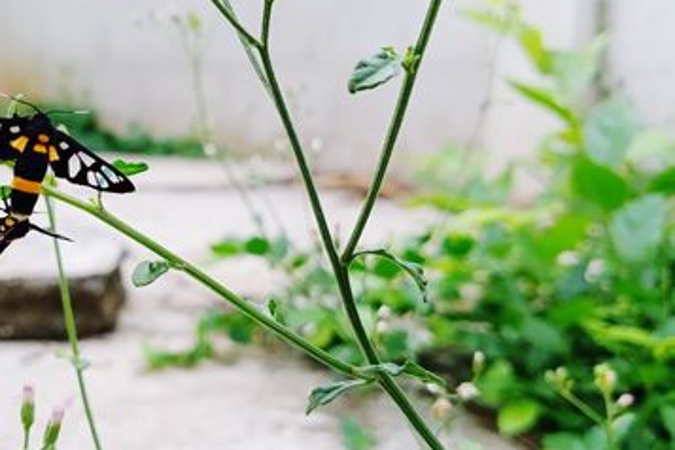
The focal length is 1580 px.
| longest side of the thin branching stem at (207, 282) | 61 mm |
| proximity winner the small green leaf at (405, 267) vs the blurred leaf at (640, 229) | the small green leaf |
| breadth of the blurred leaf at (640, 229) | 26 mm |
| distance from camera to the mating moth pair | 258 mm |
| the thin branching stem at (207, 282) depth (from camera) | 268 mm |
